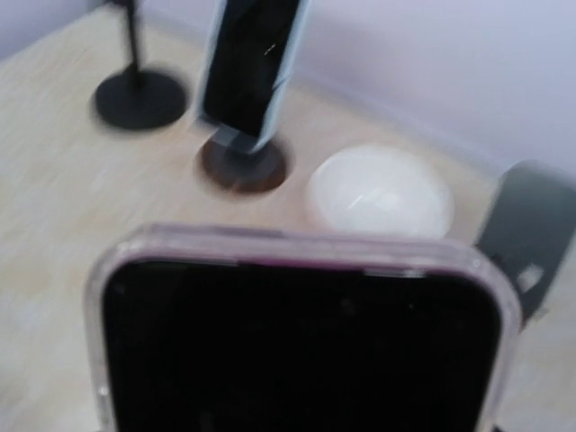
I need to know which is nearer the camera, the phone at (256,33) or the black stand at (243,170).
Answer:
phone
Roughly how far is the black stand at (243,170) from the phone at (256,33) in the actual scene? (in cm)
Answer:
13.4
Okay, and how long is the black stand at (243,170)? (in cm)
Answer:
9.1
